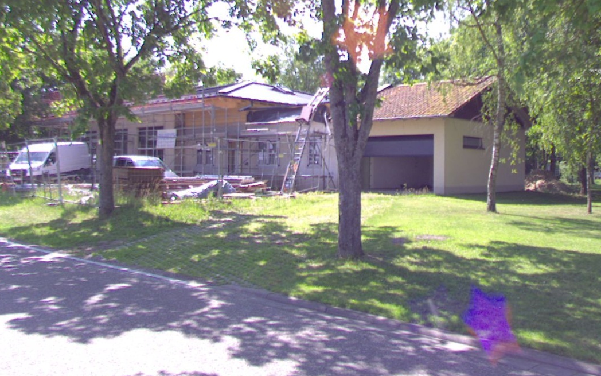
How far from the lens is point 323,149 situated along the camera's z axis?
28302mm

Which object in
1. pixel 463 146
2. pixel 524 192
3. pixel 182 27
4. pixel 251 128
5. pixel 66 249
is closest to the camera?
pixel 66 249

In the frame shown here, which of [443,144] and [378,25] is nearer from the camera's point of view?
[378,25]

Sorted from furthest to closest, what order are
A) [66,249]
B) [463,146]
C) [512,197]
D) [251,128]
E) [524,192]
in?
1. [251,128]
2. [524,192]
3. [463,146]
4. [512,197]
5. [66,249]

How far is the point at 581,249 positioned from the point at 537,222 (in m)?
3.95

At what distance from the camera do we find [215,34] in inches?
691

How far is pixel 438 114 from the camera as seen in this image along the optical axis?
885 inches

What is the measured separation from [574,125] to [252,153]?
18.5m

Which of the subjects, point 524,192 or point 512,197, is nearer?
point 512,197

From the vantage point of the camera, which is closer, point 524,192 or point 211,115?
point 524,192

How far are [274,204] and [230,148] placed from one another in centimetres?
1332

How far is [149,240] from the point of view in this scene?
1179cm

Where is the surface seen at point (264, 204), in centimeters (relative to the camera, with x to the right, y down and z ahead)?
(-105, 47, 1766)

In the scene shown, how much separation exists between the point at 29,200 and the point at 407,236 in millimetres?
13382

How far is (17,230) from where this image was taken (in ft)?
46.0

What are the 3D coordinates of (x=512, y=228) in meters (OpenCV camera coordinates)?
(4.49, 0.85, 11.81)

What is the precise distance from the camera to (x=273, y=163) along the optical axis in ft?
101

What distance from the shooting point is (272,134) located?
29.4m

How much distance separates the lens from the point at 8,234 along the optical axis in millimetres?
13550

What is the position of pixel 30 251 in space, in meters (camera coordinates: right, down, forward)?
(-4.75, 1.08, 10.79)

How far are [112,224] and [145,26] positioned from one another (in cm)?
525

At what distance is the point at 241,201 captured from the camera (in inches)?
700

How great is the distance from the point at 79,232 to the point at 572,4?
11006 mm
